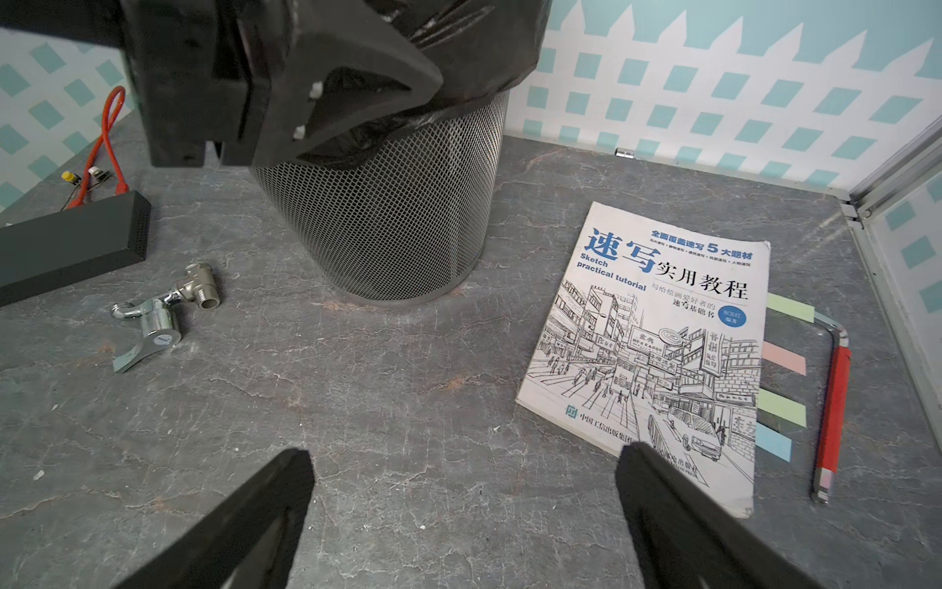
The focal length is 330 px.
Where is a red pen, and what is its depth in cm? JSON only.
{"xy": [832, 424], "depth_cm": 30.1}
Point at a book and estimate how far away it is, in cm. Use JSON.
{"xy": [645, 362], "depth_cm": 34.1}
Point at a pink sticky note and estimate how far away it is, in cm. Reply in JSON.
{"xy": [776, 354], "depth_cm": 34.4}
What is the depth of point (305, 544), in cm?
26.7
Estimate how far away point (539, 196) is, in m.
0.464
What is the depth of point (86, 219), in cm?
41.2
